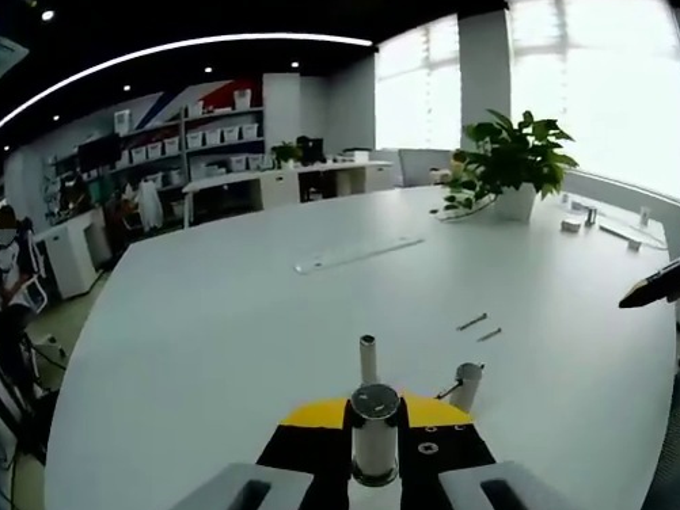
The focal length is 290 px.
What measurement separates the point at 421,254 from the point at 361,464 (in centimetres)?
48.1

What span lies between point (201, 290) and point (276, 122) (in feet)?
17.059

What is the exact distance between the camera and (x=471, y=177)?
32.03 inches

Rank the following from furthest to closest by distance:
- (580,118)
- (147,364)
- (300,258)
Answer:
(580,118)
(300,258)
(147,364)

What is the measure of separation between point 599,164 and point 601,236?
5.403 feet

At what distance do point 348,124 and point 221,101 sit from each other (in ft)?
8.192

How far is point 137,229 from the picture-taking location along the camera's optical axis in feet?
10.635

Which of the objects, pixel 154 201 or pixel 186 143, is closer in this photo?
pixel 154 201

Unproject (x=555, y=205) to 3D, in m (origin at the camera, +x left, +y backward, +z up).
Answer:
(-0.989, -1.049, 0.251)

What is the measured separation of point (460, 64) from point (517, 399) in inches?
131.91

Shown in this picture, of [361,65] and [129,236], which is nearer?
[129,236]

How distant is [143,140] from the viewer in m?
3.998

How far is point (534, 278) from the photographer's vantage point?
0.426 metres

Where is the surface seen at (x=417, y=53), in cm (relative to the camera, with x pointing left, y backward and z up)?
(-94.4, -308.3, 274.1)

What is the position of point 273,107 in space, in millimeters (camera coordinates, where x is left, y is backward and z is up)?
(1301, -4816, 2761)

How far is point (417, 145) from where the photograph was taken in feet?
11.573

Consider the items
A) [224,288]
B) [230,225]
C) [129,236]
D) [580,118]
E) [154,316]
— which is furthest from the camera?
[129,236]

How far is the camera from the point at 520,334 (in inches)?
11.72

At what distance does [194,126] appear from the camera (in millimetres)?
4378

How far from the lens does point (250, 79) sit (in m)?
4.686

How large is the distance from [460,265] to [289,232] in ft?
1.462

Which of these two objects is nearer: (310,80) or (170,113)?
(170,113)

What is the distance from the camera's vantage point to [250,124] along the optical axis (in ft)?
15.514
